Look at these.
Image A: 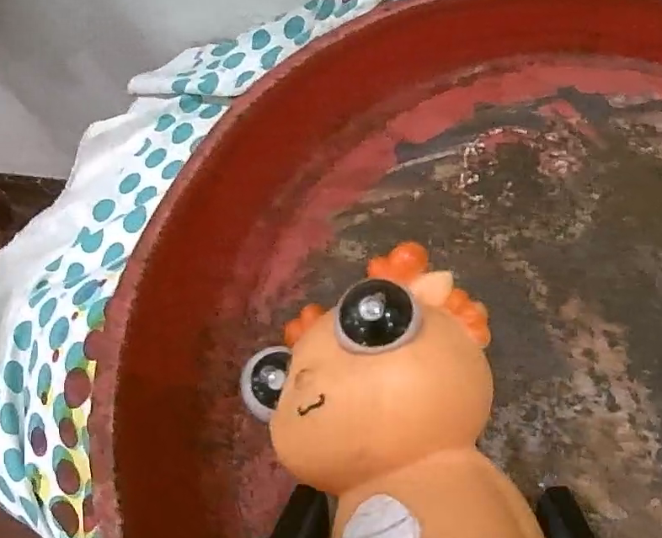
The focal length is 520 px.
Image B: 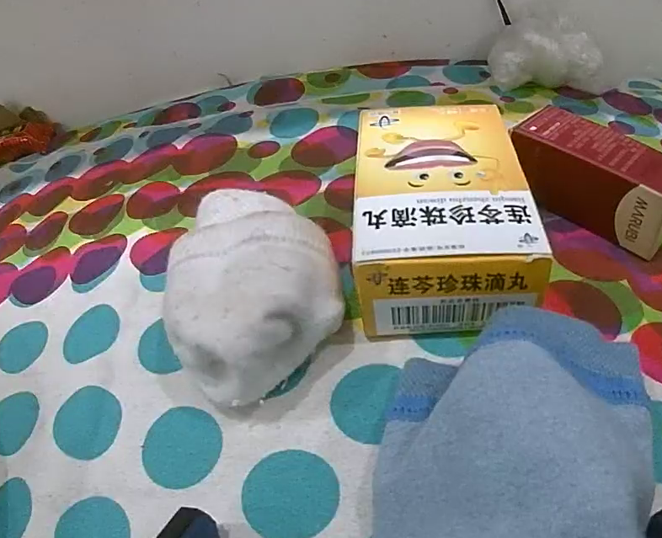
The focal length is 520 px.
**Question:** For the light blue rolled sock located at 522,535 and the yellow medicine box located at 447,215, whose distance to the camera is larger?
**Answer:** The yellow medicine box

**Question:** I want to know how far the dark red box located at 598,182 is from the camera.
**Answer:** Around 153 millimeters

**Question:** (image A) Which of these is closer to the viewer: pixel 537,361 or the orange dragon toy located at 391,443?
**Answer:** The orange dragon toy located at 391,443

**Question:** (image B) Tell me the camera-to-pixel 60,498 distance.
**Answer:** Around 123 millimeters

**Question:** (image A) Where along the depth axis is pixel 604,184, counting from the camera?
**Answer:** Around 166 millimeters

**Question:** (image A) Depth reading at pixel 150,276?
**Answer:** Around 144 millimeters

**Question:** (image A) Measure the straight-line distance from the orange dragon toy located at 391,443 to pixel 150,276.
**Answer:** Around 88 millimeters

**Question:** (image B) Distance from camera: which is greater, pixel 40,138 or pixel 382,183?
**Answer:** Pixel 40,138

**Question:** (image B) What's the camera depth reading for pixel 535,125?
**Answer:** Around 169 millimeters

